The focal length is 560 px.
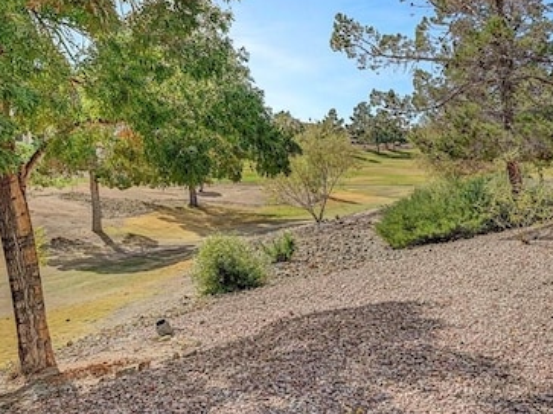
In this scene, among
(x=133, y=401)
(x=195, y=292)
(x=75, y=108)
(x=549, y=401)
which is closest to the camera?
(x=549, y=401)

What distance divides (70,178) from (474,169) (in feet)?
38.2

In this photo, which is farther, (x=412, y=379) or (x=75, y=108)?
(x=75, y=108)

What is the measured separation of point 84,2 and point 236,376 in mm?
4972

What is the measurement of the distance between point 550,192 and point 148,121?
11866 mm

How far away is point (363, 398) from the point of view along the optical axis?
522 centimetres

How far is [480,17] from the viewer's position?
52.7ft

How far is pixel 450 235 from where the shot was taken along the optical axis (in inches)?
608

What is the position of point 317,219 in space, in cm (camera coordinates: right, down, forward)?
(191, 57, 2538)

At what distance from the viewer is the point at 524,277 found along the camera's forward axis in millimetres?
9384

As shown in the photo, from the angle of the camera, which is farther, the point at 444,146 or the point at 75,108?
the point at 444,146

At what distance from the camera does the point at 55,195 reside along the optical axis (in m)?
36.7

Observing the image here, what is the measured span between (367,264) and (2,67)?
1022 centimetres

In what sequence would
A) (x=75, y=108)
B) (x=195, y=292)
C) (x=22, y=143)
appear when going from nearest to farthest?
(x=75, y=108) < (x=22, y=143) < (x=195, y=292)

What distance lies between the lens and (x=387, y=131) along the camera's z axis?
18.3 m

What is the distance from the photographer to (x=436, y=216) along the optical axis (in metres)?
15.6

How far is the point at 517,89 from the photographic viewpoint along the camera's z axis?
15.6m

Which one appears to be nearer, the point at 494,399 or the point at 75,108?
the point at 494,399

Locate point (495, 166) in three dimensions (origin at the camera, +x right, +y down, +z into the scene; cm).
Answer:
(684, -124, 1660)

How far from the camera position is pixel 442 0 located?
15981mm

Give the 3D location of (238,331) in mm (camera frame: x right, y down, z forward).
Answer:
(-552, 1899, 8942)

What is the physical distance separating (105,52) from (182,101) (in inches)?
48.9

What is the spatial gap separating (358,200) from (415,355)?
116ft
